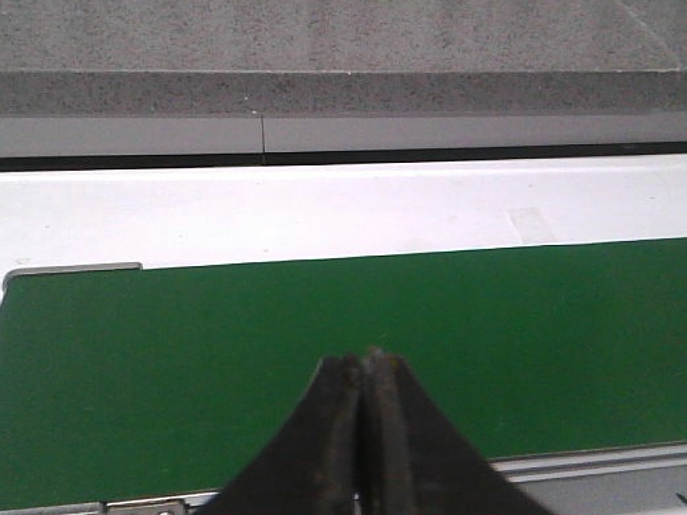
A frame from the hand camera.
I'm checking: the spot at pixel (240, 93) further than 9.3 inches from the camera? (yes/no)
Yes.
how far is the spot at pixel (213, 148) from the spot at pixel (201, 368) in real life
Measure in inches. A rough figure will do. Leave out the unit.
12
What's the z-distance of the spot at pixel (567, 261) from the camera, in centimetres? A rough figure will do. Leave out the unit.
42
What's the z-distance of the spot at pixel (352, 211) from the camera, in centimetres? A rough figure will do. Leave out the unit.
56
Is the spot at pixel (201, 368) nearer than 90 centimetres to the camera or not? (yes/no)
Yes.
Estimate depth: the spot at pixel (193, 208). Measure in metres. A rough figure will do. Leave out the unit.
0.55
